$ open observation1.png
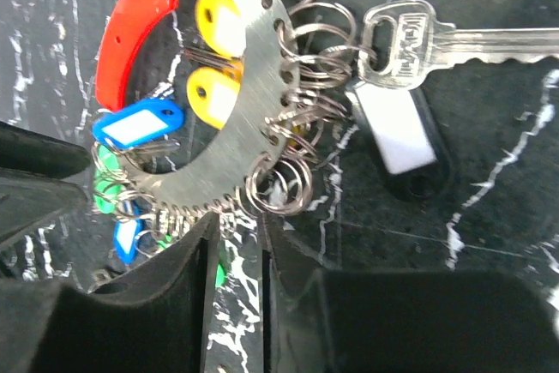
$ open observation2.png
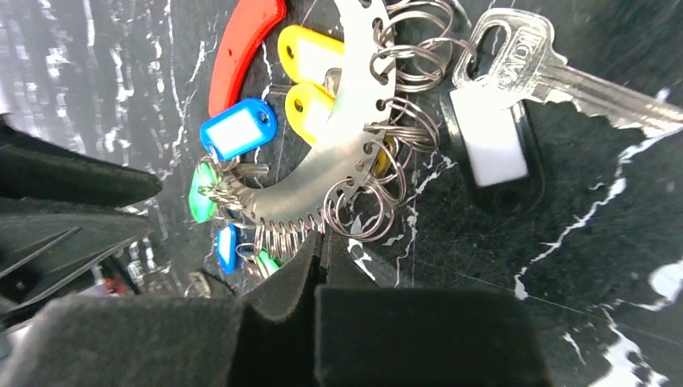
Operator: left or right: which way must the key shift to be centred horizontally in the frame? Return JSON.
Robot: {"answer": "left"}
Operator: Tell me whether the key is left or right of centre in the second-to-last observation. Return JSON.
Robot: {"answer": "right"}
